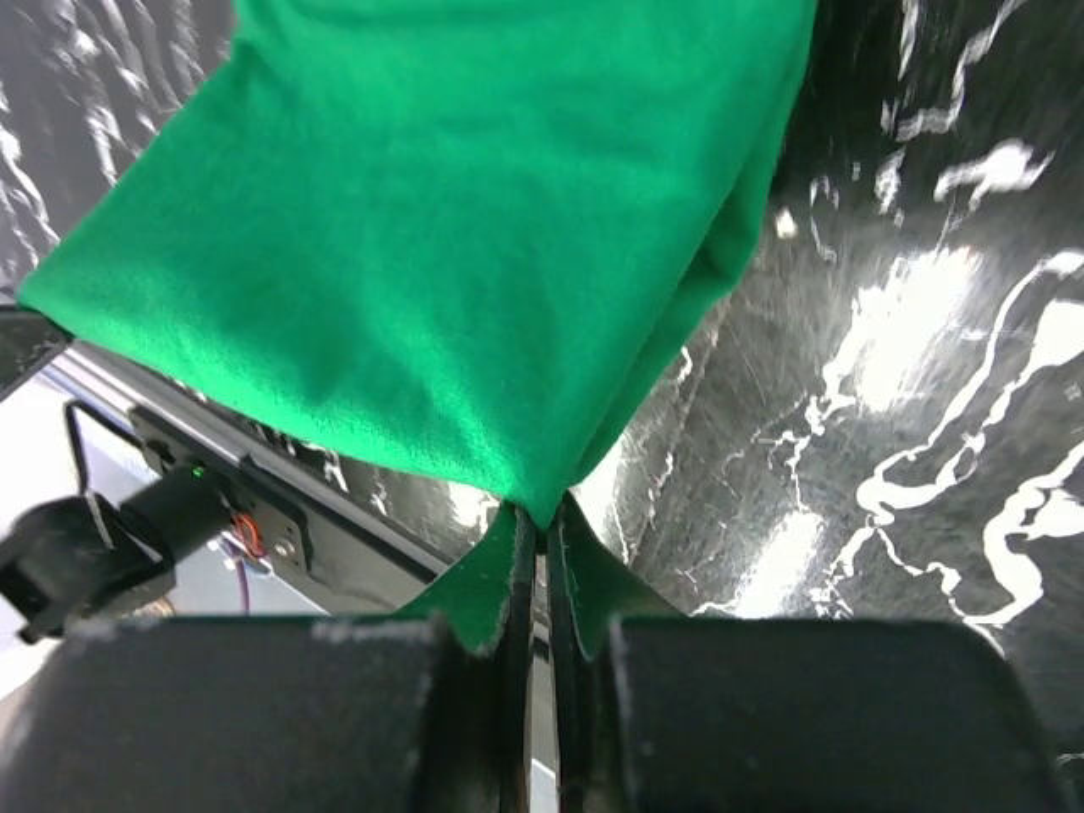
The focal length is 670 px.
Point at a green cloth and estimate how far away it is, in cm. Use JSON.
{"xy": [434, 229], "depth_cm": 18.6}
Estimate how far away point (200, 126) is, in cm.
22.1
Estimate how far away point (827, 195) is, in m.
0.19
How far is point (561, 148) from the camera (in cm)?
18.2
